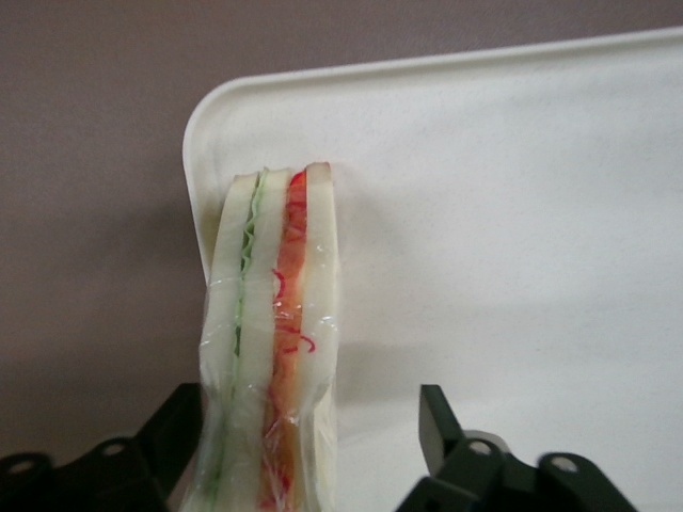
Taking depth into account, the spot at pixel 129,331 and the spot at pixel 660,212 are 276 mm apart.
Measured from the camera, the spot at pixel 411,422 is 230 mm away.
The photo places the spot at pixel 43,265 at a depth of 215 mm.
